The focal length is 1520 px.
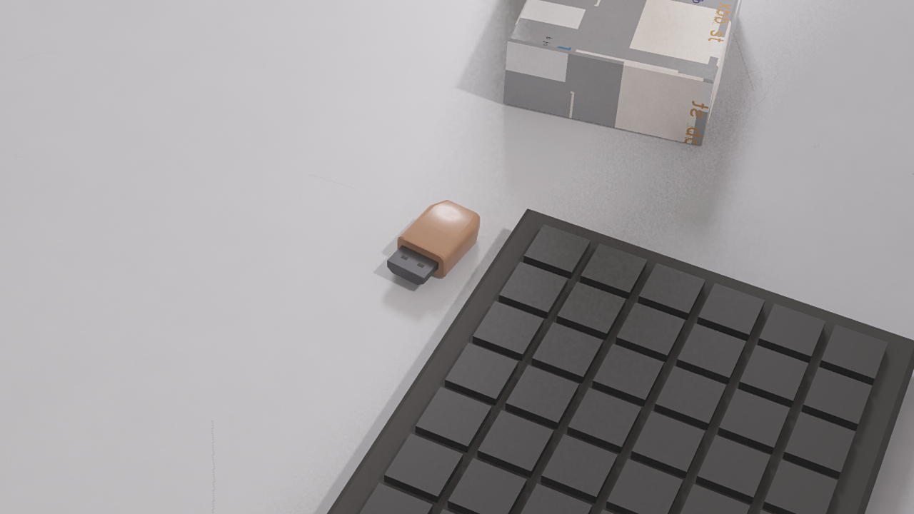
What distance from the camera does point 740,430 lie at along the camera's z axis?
42.6 centimetres

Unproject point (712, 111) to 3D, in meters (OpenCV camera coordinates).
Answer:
(0.093, -0.053, 0.554)

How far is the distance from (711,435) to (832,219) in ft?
0.396

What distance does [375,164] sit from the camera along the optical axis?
526 millimetres

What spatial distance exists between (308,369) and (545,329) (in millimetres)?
72

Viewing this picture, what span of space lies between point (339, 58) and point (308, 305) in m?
0.128

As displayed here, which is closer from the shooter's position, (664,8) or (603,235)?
(603,235)

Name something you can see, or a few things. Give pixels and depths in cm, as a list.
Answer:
- plug [435, 242]: 48.5 cm

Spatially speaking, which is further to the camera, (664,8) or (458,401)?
(664,8)

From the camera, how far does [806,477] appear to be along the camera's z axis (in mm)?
415

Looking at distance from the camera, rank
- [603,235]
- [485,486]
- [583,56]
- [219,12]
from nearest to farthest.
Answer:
[485,486] → [603,235] → [583,56] → [219,12]

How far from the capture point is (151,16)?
58.3 cm

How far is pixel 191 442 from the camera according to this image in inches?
17.20

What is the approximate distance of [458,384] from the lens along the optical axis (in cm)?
43.4

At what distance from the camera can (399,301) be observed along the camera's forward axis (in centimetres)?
48.0

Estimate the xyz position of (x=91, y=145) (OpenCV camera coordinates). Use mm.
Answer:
(-127, -39, 528)

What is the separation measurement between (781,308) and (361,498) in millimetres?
143

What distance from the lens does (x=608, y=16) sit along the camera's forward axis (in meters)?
0.544
